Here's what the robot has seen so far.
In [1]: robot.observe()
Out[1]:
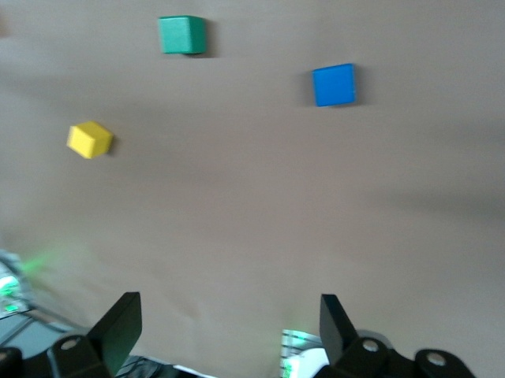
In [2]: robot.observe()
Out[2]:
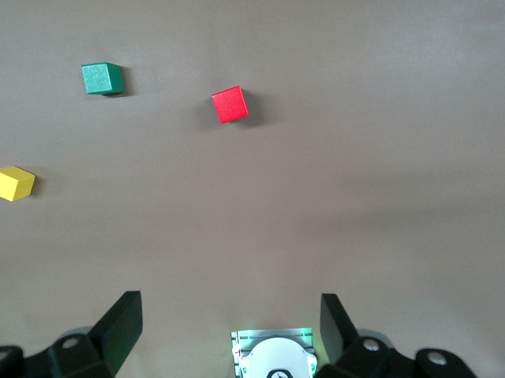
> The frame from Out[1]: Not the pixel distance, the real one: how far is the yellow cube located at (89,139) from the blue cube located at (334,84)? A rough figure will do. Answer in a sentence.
Going straight from the yellow cube located at (89,139) to the blue cube located at (334,84) covers 45 cm.
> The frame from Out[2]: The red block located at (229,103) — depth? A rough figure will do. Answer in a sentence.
The scene depth at the red block located at (229,103) is 55 cm.
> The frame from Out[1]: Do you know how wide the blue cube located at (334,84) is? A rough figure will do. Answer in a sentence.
In reality, the blue cube located at (334,84) is 6 cm wide.
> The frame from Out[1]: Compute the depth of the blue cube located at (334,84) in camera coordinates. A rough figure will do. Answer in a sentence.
As far as I can tell, the blue cube located at (334,84) is 41 cm from the camera.
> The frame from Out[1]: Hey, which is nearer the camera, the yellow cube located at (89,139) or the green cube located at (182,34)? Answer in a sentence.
The yellow cube located at (89,139) and the green cube located at (182,34) differ in depth, and the closer of them is the green cube.
